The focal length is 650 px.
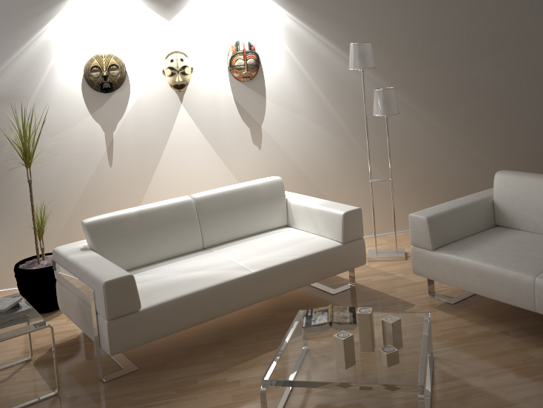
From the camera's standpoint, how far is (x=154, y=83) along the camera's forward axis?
5.09m

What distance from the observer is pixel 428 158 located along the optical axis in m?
5.60

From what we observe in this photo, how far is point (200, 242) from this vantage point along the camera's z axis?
4407mm

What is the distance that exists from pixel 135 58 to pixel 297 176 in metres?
1.63

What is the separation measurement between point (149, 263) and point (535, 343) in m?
2.29

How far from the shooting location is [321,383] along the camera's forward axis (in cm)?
294

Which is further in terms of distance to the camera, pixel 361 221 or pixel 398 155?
pixel 398 155

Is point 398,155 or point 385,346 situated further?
point 398,155

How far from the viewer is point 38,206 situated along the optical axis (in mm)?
5162

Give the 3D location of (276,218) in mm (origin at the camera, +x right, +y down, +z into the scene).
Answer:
(36, 94, 4726)

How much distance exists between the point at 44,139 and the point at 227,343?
2.25 meters

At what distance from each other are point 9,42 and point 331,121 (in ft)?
8.53

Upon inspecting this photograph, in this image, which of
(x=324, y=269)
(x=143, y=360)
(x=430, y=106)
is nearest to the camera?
(x=143, y=360)

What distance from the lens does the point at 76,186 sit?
17.0 feet

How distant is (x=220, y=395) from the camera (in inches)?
135

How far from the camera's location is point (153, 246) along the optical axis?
13.9ft

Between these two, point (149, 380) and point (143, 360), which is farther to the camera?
point (143, 360)

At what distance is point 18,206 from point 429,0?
12.2ft

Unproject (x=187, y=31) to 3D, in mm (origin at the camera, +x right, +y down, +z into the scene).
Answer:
(-673, -1359, 5035)

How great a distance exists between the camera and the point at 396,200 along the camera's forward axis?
563 centimetres

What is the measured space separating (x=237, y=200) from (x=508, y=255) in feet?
5.96

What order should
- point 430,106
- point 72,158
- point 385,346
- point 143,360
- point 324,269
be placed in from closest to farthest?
point 385,346 < point 143,360 < point 324,269 < point 72,158 < point 430,106

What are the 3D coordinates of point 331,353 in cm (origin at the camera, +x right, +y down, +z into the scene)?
(28, 68, 317)
